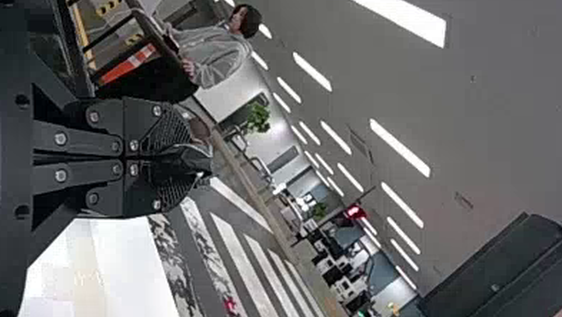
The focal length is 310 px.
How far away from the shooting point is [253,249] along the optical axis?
4.565 metres

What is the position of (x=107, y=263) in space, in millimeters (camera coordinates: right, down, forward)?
(-264, 161, 483)

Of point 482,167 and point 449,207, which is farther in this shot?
point 449,207

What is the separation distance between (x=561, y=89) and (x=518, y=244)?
1.163 meters

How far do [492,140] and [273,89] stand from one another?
5.222 metres

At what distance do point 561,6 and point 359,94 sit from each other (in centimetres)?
303.6

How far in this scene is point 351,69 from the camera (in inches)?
168.11

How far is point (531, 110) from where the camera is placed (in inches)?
83.61

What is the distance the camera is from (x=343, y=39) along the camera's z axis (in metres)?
3.883

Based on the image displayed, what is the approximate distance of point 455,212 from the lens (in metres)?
4.382

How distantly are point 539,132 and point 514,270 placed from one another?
1.434 meters

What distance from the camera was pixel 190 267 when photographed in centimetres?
248.2

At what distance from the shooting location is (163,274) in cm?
59.7

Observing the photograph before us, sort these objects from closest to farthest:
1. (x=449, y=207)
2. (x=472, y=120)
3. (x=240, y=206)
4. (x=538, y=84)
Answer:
(x=538, y=84) < (x=472, y=120) < (x=449, y=207) < (x=240, y=206)

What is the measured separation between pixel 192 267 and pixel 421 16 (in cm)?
270.8

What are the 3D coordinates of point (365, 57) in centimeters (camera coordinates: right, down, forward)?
(102.8, -122.8, 372.3)

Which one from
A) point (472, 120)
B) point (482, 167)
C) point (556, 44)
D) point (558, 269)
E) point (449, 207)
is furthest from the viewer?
point (449, 207)

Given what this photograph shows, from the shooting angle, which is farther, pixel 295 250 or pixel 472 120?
pixel 295 250

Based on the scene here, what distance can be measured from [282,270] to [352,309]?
394.7 centimetres

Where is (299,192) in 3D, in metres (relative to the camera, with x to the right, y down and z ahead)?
(0.464, 0.825, 7.650)

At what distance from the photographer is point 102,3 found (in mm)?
6474

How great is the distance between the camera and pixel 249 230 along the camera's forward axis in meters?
5.159

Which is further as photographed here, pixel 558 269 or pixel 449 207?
pixel 449 207
